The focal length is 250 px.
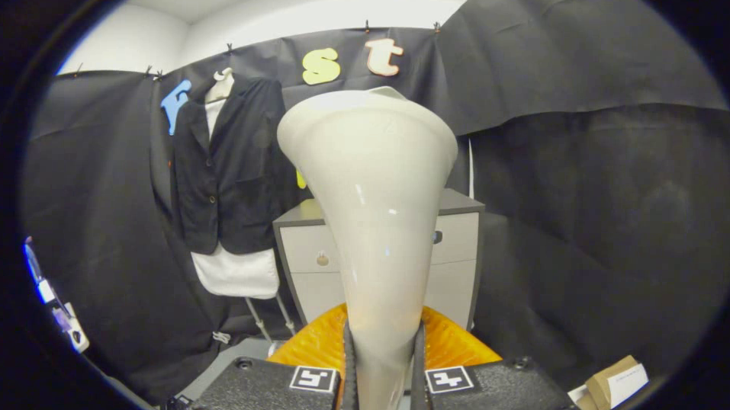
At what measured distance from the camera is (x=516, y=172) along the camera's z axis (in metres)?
0.833

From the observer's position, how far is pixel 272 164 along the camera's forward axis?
0.667 m

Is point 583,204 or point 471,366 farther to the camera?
point 583,204

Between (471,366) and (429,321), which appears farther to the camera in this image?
(429,321)

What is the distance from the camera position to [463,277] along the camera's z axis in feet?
1.845

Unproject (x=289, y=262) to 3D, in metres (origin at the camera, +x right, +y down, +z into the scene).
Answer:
(-0.184, 0.157, 0.559)

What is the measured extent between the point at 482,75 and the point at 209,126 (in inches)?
40.85

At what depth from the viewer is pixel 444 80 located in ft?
3.504

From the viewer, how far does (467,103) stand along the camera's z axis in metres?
0.959

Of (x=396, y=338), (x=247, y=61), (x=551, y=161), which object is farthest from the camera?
(x=247, y=61)

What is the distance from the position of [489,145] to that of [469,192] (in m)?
0.319

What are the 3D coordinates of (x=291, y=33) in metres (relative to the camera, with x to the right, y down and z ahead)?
(-0.461, -1.122, 1.016)

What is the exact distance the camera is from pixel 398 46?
3.383ft

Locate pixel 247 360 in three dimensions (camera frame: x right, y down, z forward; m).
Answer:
(-0.046, 0.066, 0.065)

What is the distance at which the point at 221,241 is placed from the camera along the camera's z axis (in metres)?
0.623

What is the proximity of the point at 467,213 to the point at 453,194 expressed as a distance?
0.702 feet

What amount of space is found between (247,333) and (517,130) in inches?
78.04

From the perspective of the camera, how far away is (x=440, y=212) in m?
0.537

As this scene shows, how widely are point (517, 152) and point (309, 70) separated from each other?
1089 mm

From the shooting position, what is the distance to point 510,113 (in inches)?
27.58

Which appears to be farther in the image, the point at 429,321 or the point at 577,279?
the point at 577,279

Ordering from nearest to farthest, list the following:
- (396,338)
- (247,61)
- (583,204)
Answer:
1. (396,338)
2. (583,204)
3. (247,61)

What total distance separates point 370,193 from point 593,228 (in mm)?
764
